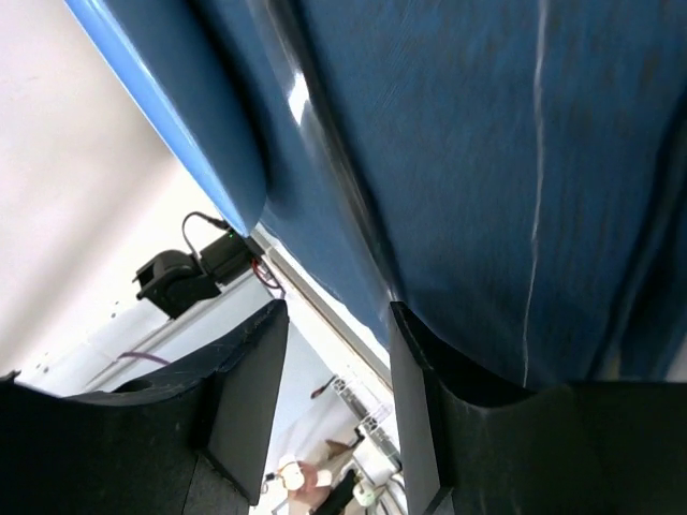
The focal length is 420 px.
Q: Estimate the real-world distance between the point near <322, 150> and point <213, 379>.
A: 67 mm
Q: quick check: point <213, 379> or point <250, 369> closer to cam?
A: point <213, 379>
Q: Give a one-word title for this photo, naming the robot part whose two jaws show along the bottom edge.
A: Gripper
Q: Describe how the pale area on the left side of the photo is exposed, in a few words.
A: Very bright, nearly washed out
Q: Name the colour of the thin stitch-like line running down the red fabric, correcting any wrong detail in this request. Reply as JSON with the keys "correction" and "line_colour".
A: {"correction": "the fabric is blue, not red", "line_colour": "white"}
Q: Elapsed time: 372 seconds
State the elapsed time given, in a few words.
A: 372 seconds
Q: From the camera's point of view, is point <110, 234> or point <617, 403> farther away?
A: point <110, 234>
